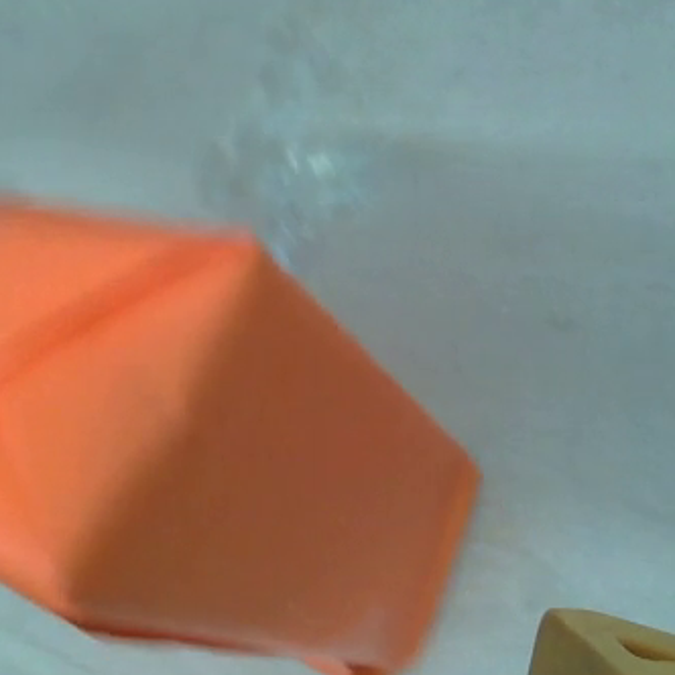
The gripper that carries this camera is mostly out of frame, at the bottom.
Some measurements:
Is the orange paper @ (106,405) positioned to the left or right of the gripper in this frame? left
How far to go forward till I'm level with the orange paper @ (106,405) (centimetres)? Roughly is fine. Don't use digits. five centimetres
